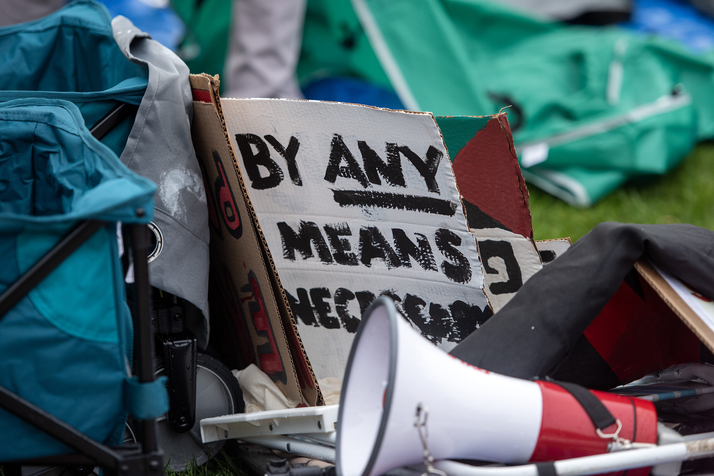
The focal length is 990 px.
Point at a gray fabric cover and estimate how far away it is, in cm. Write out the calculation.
Location: (168, 170)
Edge pixels: (123, 16), (203, 347)
Size in pixels = √((203 - 123)² + (347 - 16)²) = 341 px
Real size ≈ 43.7 cm
Distance from the camera = focal length · real size / size in pixels = 990 · 43.7 / 341 = 126.9 cm
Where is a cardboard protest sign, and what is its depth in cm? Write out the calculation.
Location: (242, 263)
Edge pixels: (193, 75), (287, 397)
Size in pixels = √((287 - 193)² + (397 - 75)²) = 335 px
Real size ≈ 44.8 cm
Distance from the camera = focal length · real size / size in pixels = 990 · 44.8 / 335 = 132.4 cm
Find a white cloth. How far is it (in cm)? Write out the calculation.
Location: (260, 391)
Edge pixels: (231, 370), (294, 407)
Size in pixels = √((294 - 231)² + (407 - 370)²) = 73 px
Real size ≈ 10.0 cm
Distance from the camera = focal length · real size / size in pixels = 990 · 10.0 / 73 = 135.6 cm
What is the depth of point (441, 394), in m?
1.05
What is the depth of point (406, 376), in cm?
102.8
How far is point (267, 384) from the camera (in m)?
1.35
